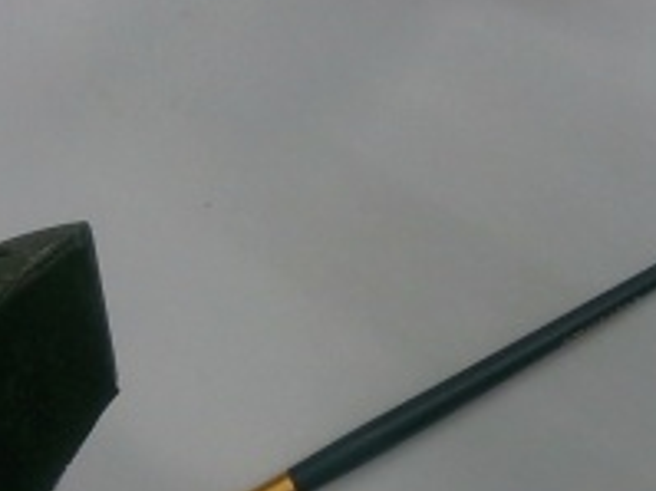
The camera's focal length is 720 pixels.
The paintbrush at 410,416 — depth?
1. 17 centimetres
2. 51 centimetres
3. 24 centimetres
4. 35 centimetres
1
Say how far pixel 344,176 is from the paintbrush at 410,416.
1. 7 centimetres
2. 12 centimetres
1
how far away is pixel 588,225 from the camera in this shot
1. 36 centimetres
2. 140 centimetres
3. 71 centimetres
4. 18 centimetres
4
Please identify which of pixel 87,288 and pixel 525,275 is nearest the camera.
1. pixel 525,275
2. pixel 87,288
2
